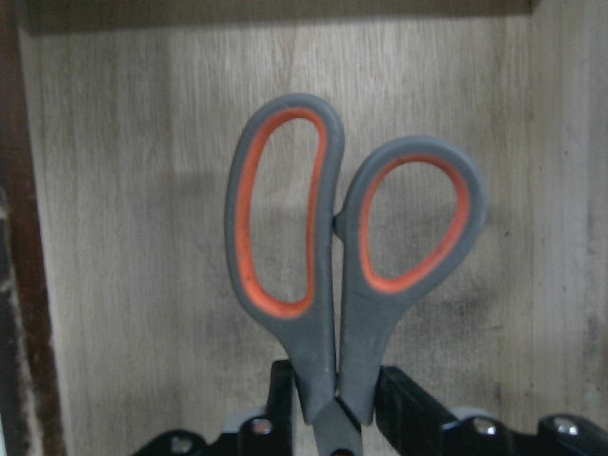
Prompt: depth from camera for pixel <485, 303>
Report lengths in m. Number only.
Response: 0.192

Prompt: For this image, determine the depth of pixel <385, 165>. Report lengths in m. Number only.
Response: 0.130

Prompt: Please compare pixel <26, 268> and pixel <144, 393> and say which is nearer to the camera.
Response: pixel <26, 268>

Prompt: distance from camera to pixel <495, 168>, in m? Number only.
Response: 0.186

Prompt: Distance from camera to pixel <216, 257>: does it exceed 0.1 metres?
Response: yes

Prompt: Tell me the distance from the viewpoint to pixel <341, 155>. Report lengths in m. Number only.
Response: 0.136

